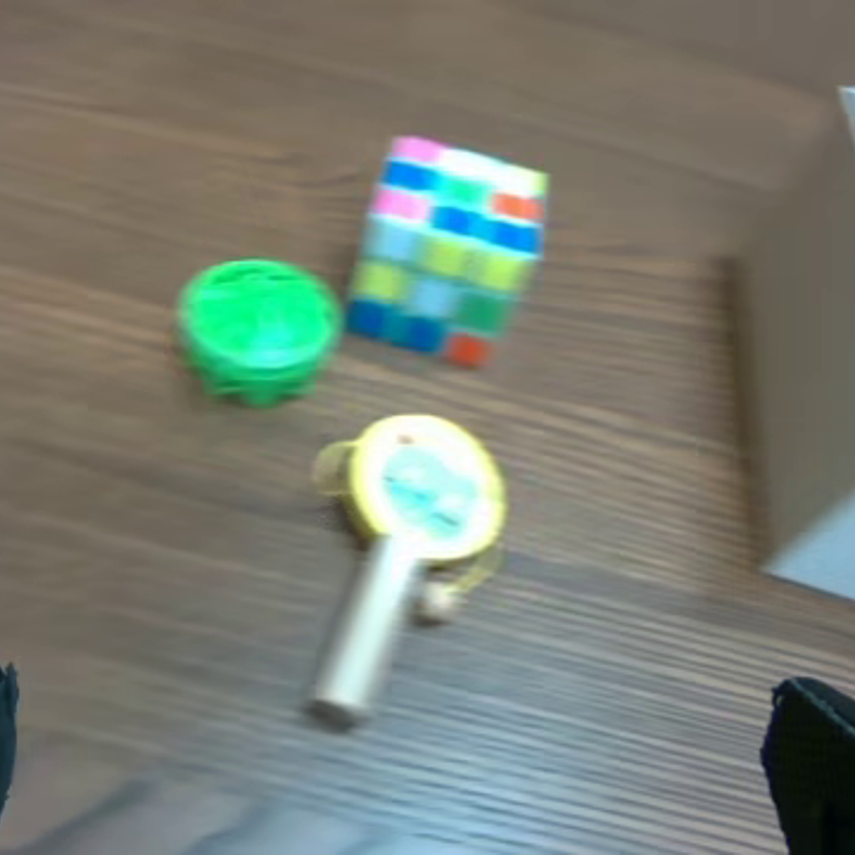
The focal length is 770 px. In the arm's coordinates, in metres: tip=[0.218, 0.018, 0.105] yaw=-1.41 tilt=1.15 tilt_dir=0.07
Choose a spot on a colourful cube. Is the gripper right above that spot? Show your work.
Colourful cube: at (452, 245)
Spot straight below the gripper: below the picture
Error right in the picture ≈ 0.032 m
Error up in the picture ≈ 0.179 m
Picture right, in the arm's axes = (cos(yaw), sin(yaw)) = (cos(-1.41), sin(-1.41)) = (0.160, -0.987)
Picture up, in the arm's axes = (-sin(yaw), cos(yaw)) = (0.987, 0.160)
Move = error right · picture right + error up · picture up = 0.032 · (0.160, -0.987) + 0.179 · (0.987, 0.160) = (0.182, -0.003) m
Target = tip + move = (0.218, 0.018) + (0.182, -0.003) = (0.400, 0.015) m
Length of the move = √(0.182² + (-0.003)²) = 0.182 m
Lined up (within 0.02 m)? 0.182 ≥ 0.02, so no
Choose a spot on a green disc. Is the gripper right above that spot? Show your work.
Green disc: at (257, 305)
Spot straight below the gripper: below the picture
Error right in the picture ≈ -0.030 m
Error up in the picture ≈ 0.168 m
Picture right, in the arm's axes = (cos(yaw), sin(yaw)) = (cos(-1.41), sin(-1.41)) = (0.160, -0.987)
Picture up, in the arm's axes = (-sin(yaw), cos(yaw)) = (0.987, 0.160)
Move = error right · picture right + error up · picture up = -0.030 · (0.160, -0.987) + 0.168 · (0.987, 0.160) = (0.161, 0.056) m
Target = tip + move = (0.218, 0.018) + (0.161, 0.056) = (0.379, 0.074) m
Length of the move = √(0.161² + 0.056²) = 0.170 m
Lined up (within 0.02 m)? 0.170 ≥ 0.02, so no
